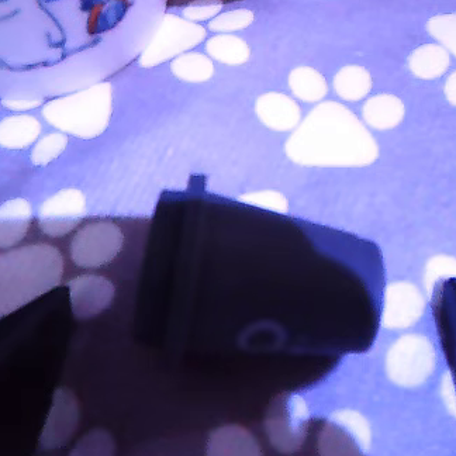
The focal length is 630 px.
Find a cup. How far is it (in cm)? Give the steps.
Pixel: (241, 279)
Edge pixels: (143, 260), (382, 307)
Size in pixels = √((382 - 143)² + (307 - 260)²) = 244 px
True size ≈ 4.3 cm
Depth = focal length · true size / size in pixels = 630 · 4.3 / 244 = 11.1 cm
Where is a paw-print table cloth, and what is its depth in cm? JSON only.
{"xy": [435, 72], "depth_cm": 16.1}
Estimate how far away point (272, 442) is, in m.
0.119
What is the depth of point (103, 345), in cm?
13.0
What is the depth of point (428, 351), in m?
0.126
